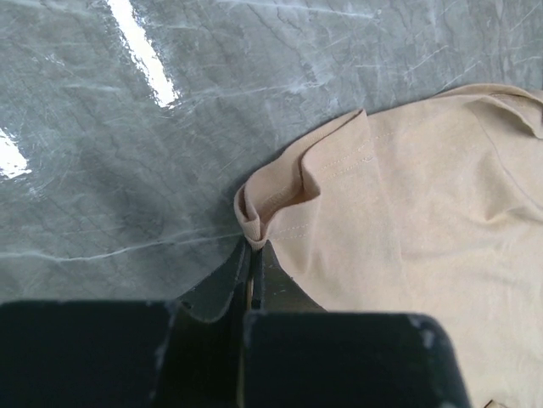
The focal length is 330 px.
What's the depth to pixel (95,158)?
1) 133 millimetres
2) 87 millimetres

1) 133 millimetres

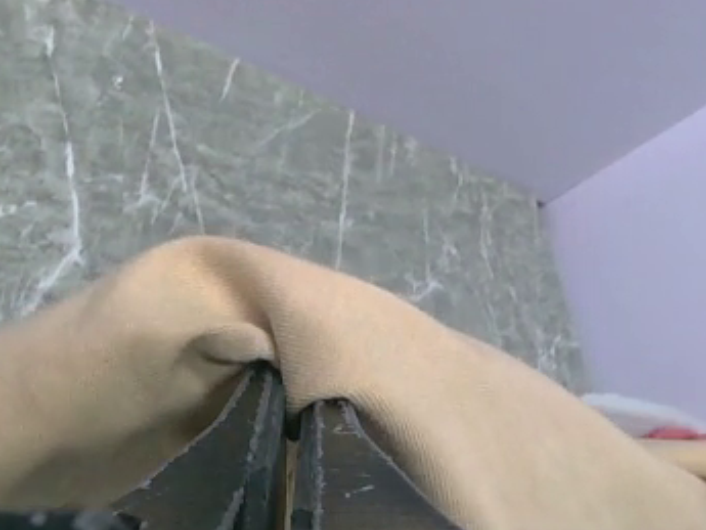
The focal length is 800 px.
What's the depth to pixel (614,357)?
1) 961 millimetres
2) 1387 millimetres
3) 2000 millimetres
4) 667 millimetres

1) 961 millimetres

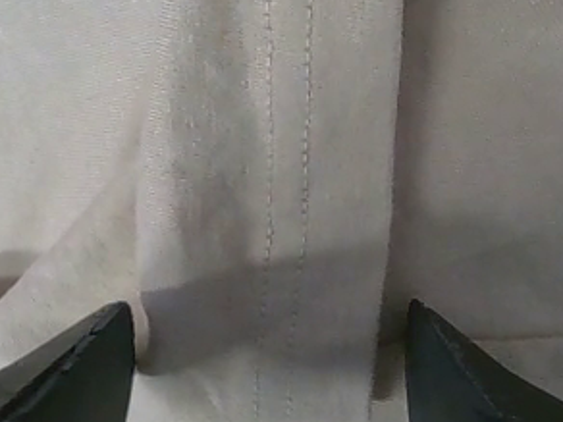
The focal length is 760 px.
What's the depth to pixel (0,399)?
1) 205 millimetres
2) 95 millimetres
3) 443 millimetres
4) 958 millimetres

2) 95 millimetres

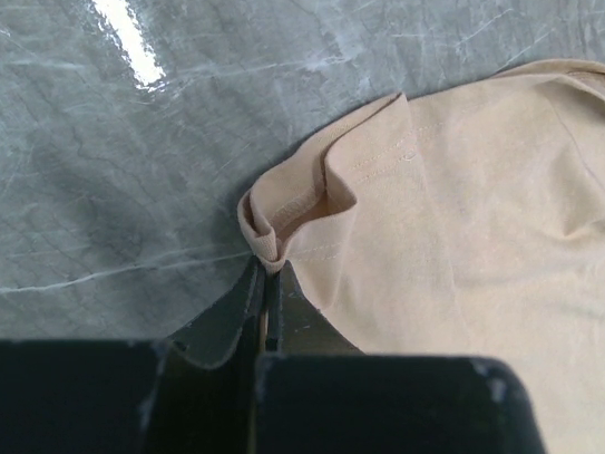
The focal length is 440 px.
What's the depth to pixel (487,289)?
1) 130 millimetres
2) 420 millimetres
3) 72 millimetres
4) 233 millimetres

4) 233 millimetres

